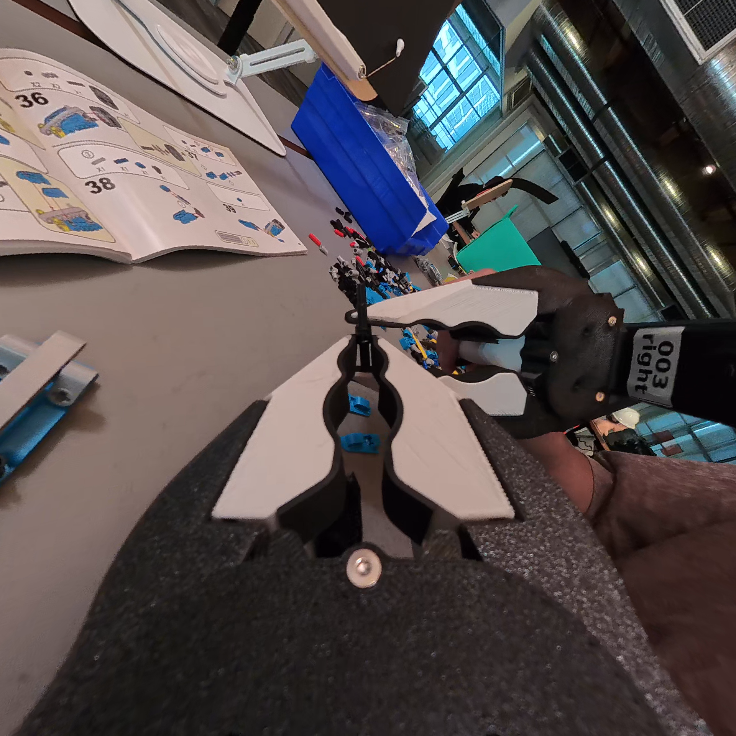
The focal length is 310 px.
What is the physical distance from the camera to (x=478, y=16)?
169.10 inches

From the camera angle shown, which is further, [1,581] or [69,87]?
[69,87]

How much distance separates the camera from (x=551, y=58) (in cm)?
424.4

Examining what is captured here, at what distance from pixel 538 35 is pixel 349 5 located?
627.5 cm

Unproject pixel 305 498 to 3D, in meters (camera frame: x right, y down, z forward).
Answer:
(-0.013, 0.028, 0.066)

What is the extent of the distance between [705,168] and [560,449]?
5326mm

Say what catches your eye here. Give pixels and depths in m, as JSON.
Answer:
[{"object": "open instruction booklet", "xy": [119, 179], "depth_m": 0.173}, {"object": "grey table", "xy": [199, 358], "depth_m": 0.167}, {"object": "blue-grey assembly", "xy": [36, 390], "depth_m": 0.095}, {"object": "blue bin", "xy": [366, 171], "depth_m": 0.488}]

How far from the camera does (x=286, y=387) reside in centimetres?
9.9

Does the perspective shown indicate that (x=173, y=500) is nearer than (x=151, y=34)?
Yes

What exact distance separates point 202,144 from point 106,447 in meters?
0.285

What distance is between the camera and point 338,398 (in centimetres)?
10.0

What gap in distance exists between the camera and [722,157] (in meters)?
2.582

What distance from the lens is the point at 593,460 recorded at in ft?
1.212

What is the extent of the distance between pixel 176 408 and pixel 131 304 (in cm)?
5.9

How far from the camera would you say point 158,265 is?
7.06 inches

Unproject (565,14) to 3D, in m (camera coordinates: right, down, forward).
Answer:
(2.491, -4.445, 3.885)

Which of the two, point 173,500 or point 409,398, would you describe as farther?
point 409,398

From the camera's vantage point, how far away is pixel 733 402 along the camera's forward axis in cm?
12.2
